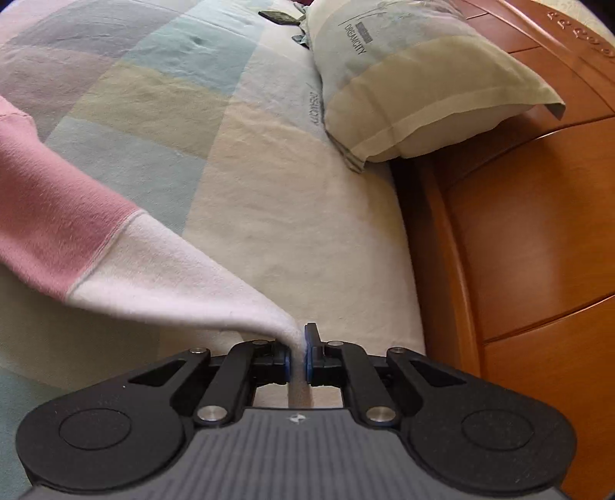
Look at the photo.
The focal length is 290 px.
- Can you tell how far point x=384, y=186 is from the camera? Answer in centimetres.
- 45.8 cm.
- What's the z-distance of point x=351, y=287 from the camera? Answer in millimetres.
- 317 mm.
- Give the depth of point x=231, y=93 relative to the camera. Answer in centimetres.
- 34.4 cm.
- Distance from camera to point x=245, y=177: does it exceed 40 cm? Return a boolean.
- False
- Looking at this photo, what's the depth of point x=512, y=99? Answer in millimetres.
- 260 mm.
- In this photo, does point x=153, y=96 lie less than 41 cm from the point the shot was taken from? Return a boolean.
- True
